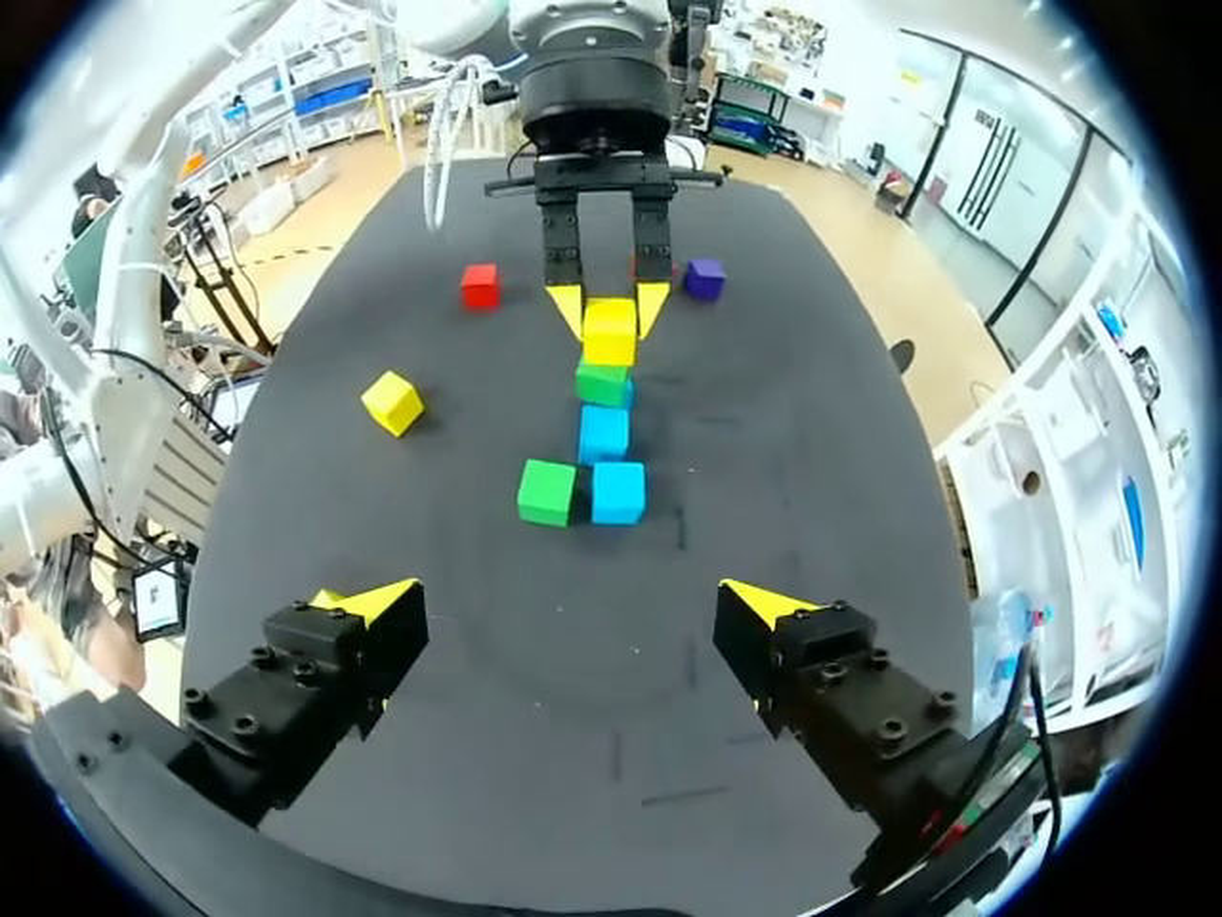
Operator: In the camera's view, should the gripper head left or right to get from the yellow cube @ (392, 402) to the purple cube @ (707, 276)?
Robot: Right
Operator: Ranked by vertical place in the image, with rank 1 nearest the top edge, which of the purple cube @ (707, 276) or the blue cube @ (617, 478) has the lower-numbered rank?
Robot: The purple cube
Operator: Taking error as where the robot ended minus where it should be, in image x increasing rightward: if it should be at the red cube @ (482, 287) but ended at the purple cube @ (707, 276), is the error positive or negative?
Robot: Positive
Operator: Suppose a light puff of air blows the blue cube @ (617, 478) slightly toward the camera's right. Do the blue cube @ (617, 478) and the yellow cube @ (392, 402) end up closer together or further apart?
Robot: Further apart
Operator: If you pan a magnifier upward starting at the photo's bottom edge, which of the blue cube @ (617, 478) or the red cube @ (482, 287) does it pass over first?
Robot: The blue cube
